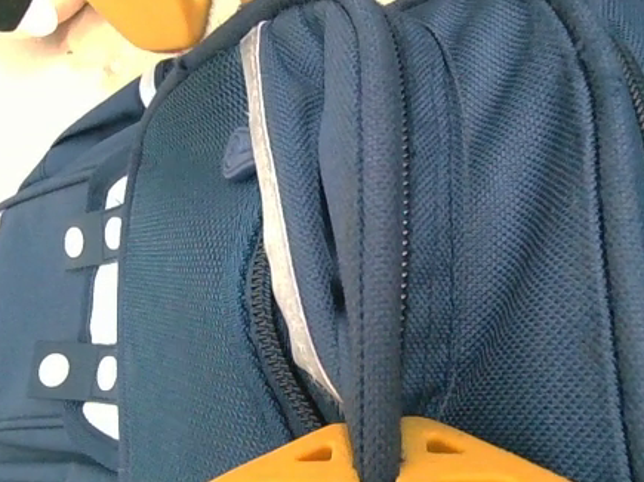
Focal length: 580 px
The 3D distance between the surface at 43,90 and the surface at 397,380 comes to 50.9 centimeters.
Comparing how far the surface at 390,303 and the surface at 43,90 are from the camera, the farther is the surface at 43,90.
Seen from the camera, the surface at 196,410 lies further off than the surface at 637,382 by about 4.6 centimeters.
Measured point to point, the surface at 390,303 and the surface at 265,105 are 5.0 centimeters apart.
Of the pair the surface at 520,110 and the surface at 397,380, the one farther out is the surface at 520,110.
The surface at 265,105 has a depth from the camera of 11.0 centimeters.
